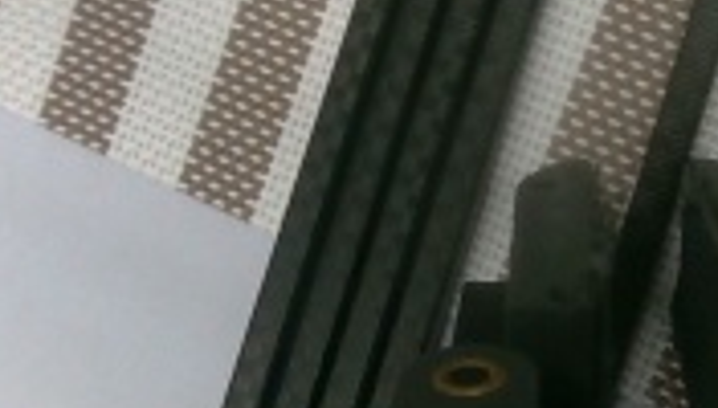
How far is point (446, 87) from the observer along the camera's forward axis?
0.109 meters

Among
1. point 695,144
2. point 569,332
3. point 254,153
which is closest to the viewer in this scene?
point 569,332

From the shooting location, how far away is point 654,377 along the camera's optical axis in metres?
0.105

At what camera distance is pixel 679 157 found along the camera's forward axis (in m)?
0.099

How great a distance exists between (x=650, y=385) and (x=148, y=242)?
0.071 metres

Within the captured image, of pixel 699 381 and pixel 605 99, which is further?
pixel 605 99

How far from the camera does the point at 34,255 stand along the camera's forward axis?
138 millimetres

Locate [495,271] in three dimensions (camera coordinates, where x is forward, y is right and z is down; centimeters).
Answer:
(11.0, 1.7, 0.8)

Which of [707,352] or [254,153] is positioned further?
[254,153]

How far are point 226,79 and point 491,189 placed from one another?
0.039 meters

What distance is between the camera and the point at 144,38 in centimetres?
12.9

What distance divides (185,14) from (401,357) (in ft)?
0.178

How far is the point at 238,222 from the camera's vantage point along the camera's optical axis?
0.415 feet

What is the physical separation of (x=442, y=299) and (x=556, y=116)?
0.028 metres

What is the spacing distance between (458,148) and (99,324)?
59mm

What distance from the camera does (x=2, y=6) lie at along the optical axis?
13.6 cm

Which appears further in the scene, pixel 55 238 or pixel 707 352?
pixel 55 238

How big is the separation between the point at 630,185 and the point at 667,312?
0.050 feet

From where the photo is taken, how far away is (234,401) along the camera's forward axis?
12.4 cm

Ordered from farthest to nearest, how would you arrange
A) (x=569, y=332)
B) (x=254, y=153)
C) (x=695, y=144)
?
1. (x=254, y=153)
2. (x=695, y=144)
3. (x=569, y=332)

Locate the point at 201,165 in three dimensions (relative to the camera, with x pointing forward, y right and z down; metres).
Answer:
(0.128, -0.020, -0.005)

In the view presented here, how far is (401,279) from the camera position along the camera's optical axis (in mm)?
116

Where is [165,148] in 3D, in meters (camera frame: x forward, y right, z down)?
(0.129, -0.025, -0.008)
